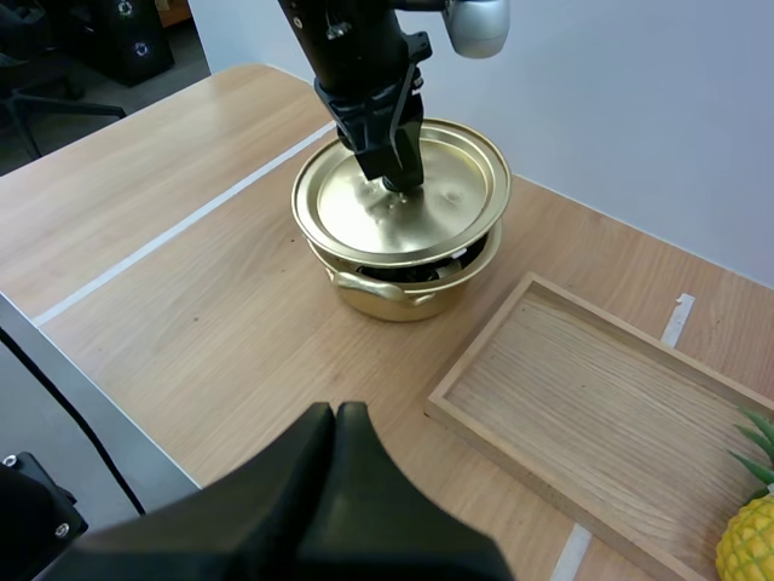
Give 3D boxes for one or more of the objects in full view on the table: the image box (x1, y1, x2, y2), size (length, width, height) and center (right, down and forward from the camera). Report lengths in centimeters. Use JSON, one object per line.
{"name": "gold metal pot", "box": [310, 222, 502, 322], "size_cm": [14.0, 5.0, 8.8], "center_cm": [1.6, 0.8, 37.2]}

